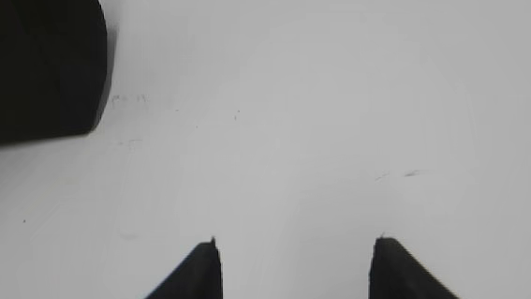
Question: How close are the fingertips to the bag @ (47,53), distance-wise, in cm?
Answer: The gap is 33.4 centimeters.

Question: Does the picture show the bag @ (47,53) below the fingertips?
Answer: No.

